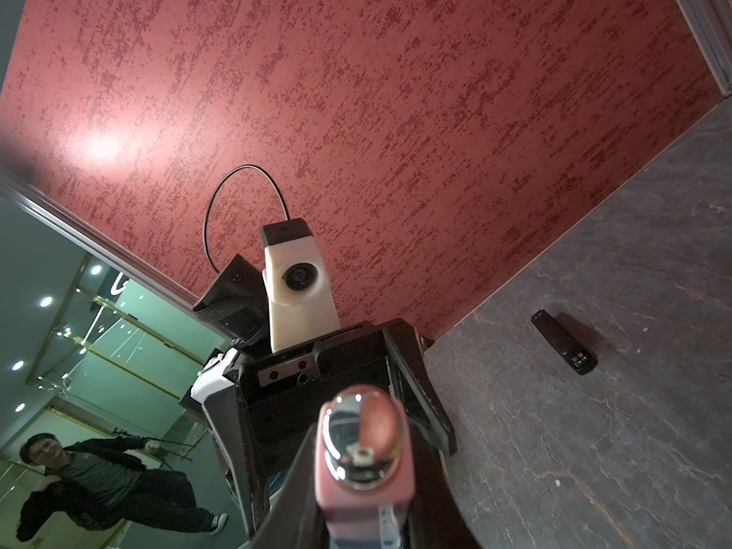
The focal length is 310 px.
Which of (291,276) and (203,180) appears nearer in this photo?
(291,276)

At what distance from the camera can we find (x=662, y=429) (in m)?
0.34

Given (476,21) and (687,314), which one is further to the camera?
(476,21)

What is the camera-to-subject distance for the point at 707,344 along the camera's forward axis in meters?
0.34

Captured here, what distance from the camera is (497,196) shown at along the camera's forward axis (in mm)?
629

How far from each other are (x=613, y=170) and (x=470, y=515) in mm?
632

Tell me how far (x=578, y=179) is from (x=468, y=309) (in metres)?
0.34

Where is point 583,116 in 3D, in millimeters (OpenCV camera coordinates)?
(399, -269, 562)

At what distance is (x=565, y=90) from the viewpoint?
54.2cm

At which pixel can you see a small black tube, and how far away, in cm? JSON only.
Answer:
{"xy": [562, 342], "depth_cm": 42.8}

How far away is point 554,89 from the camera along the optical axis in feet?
1.78

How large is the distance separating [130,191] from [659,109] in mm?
1032

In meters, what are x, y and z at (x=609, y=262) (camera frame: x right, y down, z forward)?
(0.384, -0.017, 0.489)

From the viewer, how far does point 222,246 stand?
0.69 m

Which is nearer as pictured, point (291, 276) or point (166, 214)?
point (291, 276)

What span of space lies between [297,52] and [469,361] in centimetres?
60.7

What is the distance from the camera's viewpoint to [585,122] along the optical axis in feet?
1.86

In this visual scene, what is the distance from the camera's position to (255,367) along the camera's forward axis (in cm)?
21.1
